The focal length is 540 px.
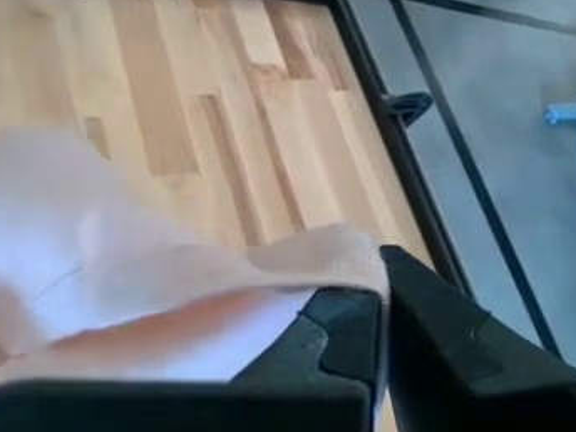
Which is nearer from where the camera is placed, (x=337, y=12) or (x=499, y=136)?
(x=337, y=12)

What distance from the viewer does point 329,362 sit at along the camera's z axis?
0.206 ft

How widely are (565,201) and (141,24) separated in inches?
75.38

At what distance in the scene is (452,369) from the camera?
63 mm

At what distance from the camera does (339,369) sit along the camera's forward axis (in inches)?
2.41

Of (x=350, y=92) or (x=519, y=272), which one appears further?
(x=519, y=272)

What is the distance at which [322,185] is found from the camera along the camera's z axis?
533 millimetres

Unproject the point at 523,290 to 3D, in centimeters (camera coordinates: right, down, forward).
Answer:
(74.8, 23.7, 169.0)

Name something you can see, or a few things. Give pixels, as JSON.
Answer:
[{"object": "pink towel", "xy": [295, 302]}]

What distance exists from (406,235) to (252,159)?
178mm

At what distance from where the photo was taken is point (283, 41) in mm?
592

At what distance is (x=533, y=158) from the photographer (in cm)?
202.3

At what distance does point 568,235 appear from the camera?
192.1 centimetres

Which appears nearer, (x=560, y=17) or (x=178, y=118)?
(x=178, y=118)

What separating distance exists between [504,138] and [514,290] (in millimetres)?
622

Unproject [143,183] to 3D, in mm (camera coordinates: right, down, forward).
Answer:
(-115, -27, 447)

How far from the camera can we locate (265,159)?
1.685 feet

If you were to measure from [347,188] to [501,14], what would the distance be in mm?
2270
